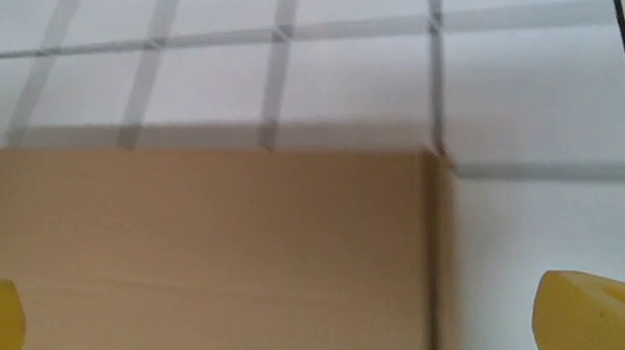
<question>Quick one: fingertip distance to the cardboard at (201, 286)?</question>
<answer>15.9 centimeters</answer>
